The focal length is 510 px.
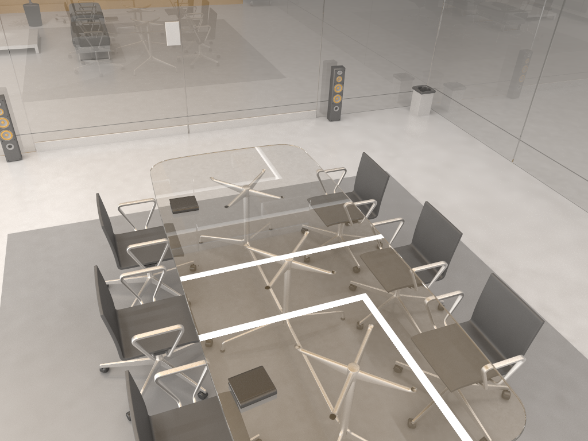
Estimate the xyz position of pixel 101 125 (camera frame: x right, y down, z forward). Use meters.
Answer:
(-2.20, -1.09, 5.82)

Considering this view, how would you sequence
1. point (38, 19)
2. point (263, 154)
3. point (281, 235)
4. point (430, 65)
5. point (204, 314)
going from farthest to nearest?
point (430, 65) → point (38, 19) → point (263, 154) → point (281, 235) → point (204, 314)

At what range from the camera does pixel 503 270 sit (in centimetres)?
434

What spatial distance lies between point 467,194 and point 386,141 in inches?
54.1

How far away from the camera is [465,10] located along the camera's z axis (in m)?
6.26

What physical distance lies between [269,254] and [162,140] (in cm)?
340

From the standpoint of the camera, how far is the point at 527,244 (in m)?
4.66

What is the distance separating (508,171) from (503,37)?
5.00 feet

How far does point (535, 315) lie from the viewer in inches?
109

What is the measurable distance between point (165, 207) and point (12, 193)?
2.32m

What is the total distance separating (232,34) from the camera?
5.81m

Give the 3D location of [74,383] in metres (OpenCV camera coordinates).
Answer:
(-1.39, 1.03, 3.22)

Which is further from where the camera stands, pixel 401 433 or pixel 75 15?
pixel 75 15

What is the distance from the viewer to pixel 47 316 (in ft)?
12.1

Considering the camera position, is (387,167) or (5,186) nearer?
(5,186)

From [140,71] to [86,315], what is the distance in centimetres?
305

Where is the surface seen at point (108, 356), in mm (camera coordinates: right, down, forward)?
(-1238, 912, 3405)

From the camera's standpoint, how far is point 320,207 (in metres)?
3.70

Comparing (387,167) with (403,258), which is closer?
(403,258)

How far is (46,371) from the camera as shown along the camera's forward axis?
3286mm

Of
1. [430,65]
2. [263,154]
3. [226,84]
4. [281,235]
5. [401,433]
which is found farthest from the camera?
[430,65]

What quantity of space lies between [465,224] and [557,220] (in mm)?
954

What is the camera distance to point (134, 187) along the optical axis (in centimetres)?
518
